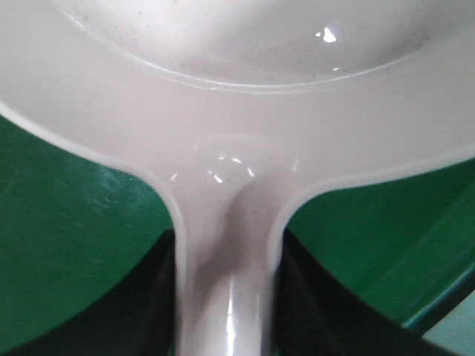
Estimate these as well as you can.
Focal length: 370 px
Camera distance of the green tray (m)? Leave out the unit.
0.20

